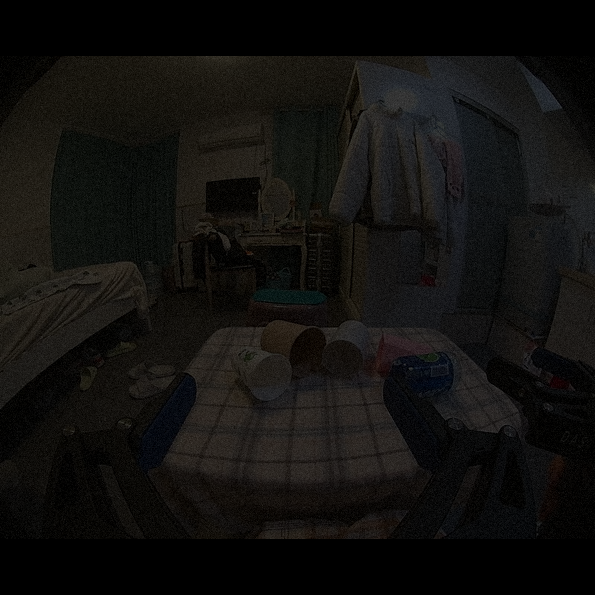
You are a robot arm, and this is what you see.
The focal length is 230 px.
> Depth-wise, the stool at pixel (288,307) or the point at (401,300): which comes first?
The stool at pixel (288,307)
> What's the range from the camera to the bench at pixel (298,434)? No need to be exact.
256 mm
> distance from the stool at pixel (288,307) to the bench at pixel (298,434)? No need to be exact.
640 mm
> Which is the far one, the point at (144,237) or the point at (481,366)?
The point at (144,237)
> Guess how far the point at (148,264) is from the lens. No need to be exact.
2467 mm
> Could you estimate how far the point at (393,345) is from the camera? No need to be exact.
354 mm
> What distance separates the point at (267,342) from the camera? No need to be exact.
388 mm
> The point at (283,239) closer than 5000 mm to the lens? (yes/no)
Yes
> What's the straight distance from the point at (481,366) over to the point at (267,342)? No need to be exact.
1571 mm
